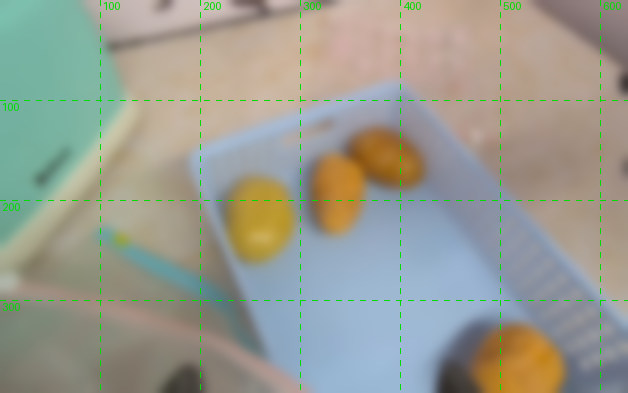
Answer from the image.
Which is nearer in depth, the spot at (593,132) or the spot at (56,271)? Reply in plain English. The closer one is the spot at (56,271).
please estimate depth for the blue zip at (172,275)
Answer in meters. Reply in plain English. It's roughly 0.363 m from the lens.
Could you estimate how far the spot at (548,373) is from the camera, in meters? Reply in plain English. I'd say 0.297 m.
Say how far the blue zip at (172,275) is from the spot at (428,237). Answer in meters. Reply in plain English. Close to 0.264 m.
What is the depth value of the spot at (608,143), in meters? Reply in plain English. Maybe 0.521 m.
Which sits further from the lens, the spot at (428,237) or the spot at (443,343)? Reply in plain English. Looks like the spot at (428,237).
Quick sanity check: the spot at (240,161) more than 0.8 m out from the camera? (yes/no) no
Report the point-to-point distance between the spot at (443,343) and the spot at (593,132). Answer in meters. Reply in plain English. It's about 0.386 m.
